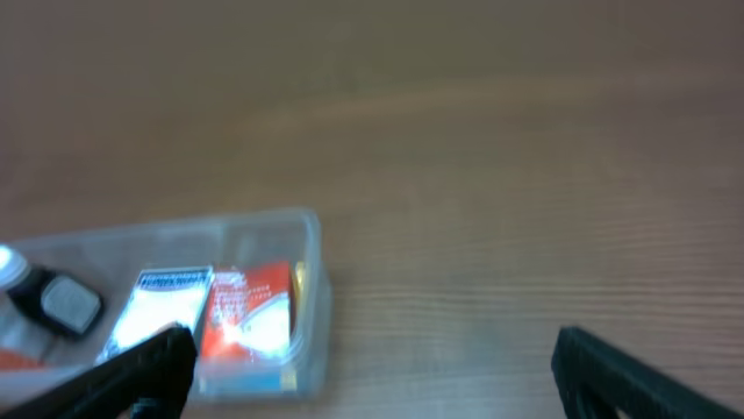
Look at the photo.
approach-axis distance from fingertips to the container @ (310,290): 160 millimetres
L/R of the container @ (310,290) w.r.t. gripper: Left
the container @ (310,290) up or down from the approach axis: Down
